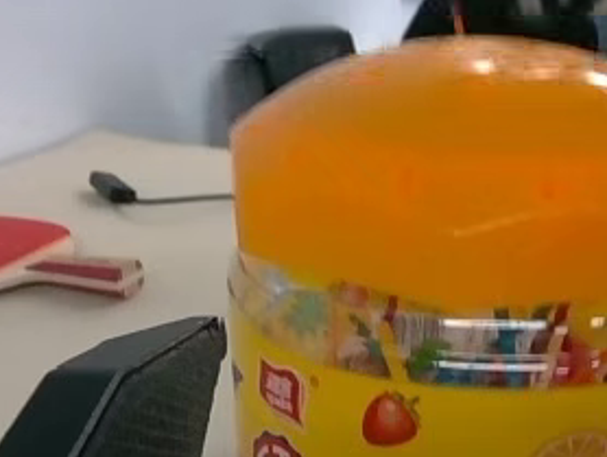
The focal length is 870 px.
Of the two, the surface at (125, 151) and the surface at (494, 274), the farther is the surface at (125, 151).
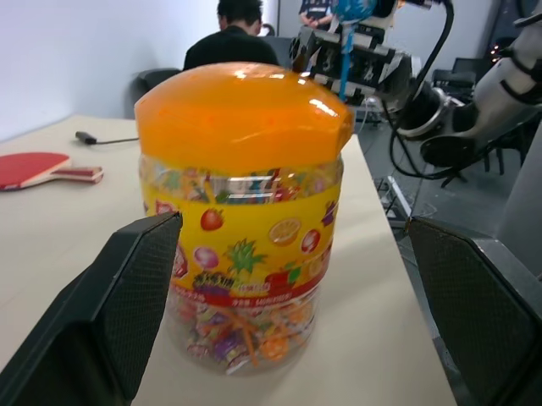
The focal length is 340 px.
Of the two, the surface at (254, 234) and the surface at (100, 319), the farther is the surface at (254, 234).
